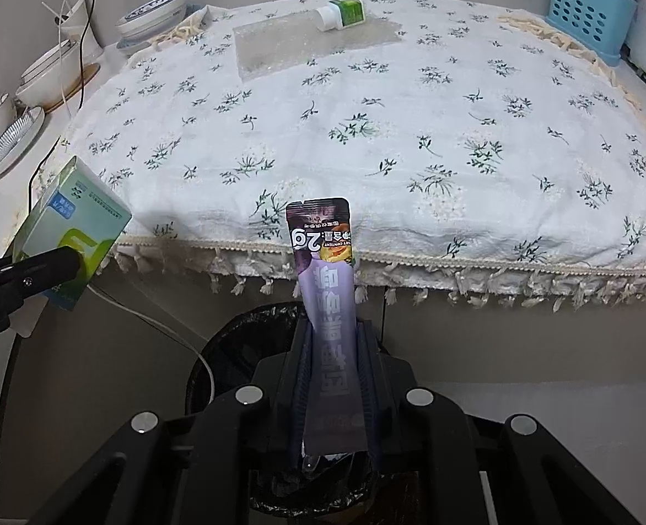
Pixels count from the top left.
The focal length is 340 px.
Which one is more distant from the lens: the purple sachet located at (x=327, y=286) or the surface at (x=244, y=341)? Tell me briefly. The farther one is the surface at (x=244, y=341).
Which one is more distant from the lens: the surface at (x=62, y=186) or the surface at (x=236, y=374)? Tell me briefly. The farther one is the surface at (x=236, y=374).
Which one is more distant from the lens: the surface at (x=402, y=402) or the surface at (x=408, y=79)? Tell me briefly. The farther one is the surface at (x=408, y=79).
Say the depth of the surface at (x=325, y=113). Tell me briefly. Close to 12.0 inches.
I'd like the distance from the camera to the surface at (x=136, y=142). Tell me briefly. Somewhere near 13.3 inches.
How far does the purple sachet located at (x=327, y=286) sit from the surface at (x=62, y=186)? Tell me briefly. 5.9 inches or so.
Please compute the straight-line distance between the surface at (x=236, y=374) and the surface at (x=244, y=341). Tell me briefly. It comes to 2.5 inches.
